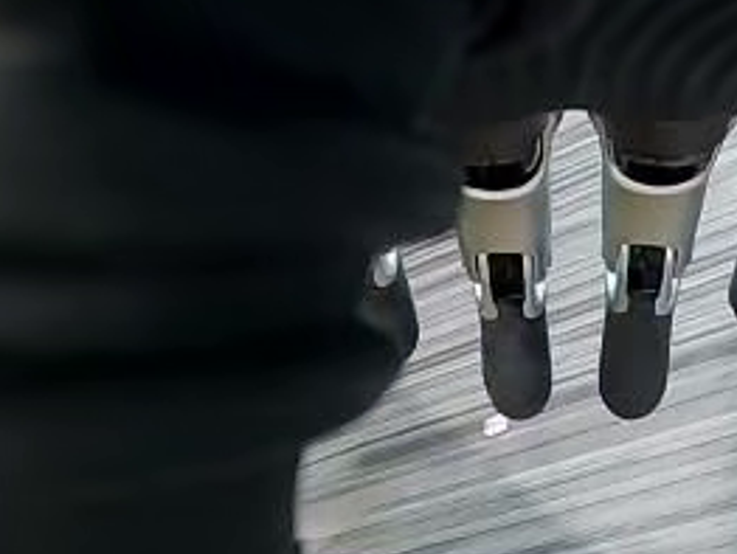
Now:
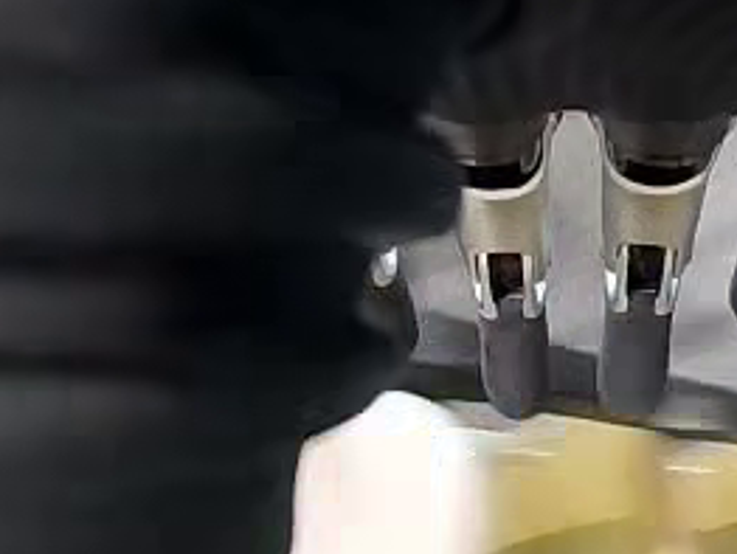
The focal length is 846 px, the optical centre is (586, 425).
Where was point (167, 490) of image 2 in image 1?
on the gripper
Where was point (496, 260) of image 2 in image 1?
on the gripper
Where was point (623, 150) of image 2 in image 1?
on the gripper
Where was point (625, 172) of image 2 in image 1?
on the gripper
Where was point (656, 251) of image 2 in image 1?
on the gripper
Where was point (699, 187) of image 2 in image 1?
on the gripper
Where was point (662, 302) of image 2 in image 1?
on the gripper
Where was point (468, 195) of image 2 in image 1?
on the gripper
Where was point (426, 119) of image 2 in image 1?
on the gripper
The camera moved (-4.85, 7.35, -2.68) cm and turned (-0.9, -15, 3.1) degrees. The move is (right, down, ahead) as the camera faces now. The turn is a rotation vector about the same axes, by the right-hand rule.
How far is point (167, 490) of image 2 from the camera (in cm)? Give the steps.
In image 1: it moves with the camera, so can't triangulate
Depth by eye ~ 5.3 cm
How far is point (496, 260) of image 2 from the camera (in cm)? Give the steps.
In image 1: it moves with the camera, so can't triangulate
Depth by eye ~ 13.6 cm
